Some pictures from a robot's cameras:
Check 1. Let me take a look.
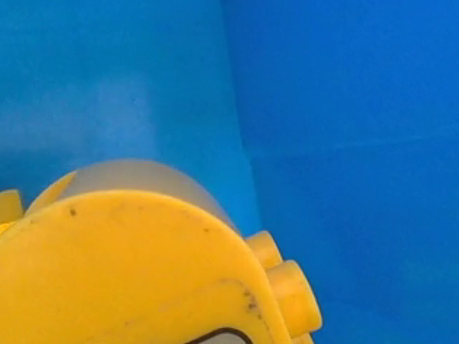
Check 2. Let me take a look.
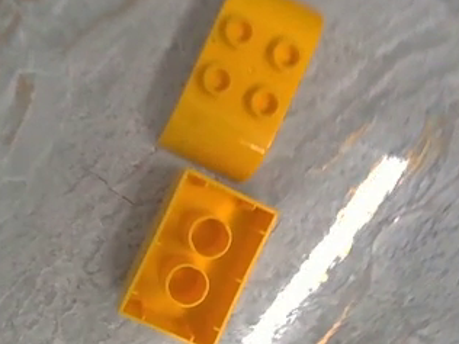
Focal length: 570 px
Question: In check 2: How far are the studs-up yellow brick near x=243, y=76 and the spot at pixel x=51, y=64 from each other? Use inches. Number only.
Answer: 2.4

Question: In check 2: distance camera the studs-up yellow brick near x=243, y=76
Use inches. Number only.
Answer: 6.9

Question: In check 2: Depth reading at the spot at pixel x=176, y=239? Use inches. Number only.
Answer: 6.8

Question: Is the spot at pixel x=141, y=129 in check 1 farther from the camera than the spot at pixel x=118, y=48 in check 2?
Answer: No.

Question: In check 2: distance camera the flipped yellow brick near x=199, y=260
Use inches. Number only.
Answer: 6.9

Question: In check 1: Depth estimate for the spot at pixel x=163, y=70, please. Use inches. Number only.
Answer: 6.1

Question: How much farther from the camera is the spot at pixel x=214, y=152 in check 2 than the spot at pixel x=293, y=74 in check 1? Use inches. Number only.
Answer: 1.6

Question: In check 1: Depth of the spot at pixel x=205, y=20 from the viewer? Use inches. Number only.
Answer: 6.2

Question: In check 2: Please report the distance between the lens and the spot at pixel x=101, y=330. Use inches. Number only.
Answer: 7.3

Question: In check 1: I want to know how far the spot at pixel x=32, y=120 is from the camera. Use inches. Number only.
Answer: 5.7

